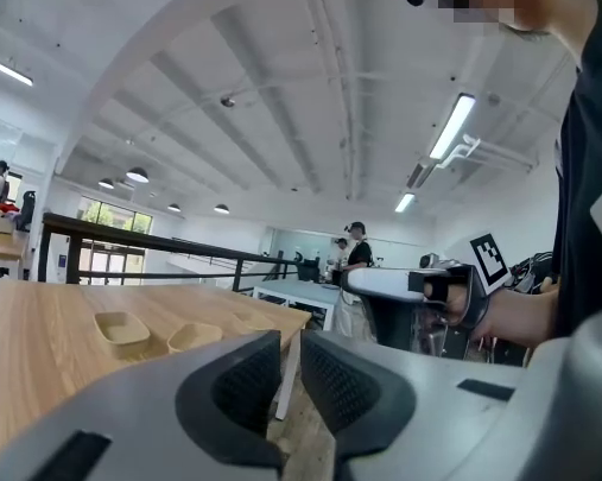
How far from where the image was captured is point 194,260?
270.46 inches

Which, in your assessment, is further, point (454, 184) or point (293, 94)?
point (454, 184)

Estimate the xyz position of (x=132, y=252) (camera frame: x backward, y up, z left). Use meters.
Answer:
(-5.443, -0.475, 6.647)

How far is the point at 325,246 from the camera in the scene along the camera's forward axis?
6.30 meters

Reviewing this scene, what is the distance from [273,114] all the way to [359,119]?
149.8 cm

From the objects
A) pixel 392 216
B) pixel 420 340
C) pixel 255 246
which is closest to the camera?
pixel 420 340

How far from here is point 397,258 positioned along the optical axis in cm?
527.1

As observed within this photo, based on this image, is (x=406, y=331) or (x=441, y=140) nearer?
(x=406, y=331)

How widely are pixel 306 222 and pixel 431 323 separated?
604.1 cm

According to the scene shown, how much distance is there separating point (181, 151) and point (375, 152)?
507.5 centimetres

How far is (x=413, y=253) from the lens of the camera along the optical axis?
513.7 centimetres

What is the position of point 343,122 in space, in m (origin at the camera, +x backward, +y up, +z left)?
(-2.585, 1.913, -0.709)

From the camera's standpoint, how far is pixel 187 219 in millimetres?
6940

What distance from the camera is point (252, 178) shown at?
5.94 metres

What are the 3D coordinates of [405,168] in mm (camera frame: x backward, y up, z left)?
(-3683, 1670, -2425)

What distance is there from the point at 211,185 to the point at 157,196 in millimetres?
2281

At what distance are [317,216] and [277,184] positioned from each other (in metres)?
1.79

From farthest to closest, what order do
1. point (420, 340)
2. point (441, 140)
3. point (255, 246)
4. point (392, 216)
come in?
point (255, 246) > point (392, 216) > point (441, 140) > point (420, 340)

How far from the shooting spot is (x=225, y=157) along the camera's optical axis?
15.578ft

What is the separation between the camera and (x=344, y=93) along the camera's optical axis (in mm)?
2045

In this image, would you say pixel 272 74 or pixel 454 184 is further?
pixel 454 184

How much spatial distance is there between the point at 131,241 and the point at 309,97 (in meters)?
3.17

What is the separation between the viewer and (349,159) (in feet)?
12.10
